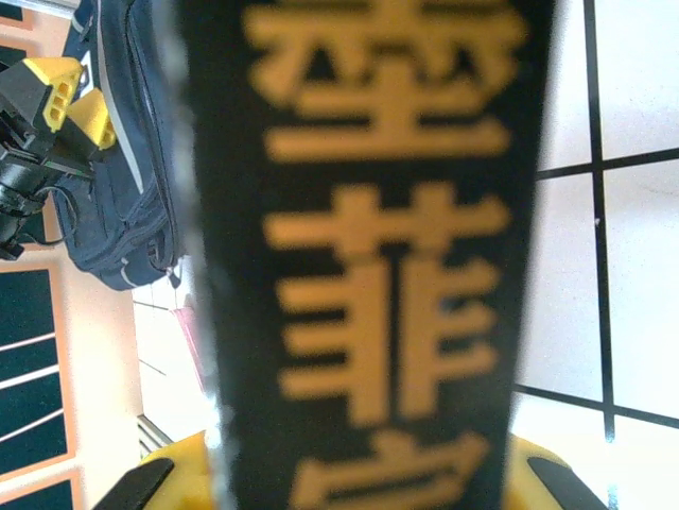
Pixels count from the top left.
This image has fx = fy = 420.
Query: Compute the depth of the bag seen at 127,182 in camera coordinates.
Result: 0.448 meters
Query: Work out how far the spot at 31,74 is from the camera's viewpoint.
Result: 0.347 meters
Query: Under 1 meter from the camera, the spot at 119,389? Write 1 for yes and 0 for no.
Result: 1
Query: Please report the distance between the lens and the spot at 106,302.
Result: 0.718 meters
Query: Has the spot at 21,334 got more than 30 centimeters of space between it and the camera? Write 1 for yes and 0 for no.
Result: 1
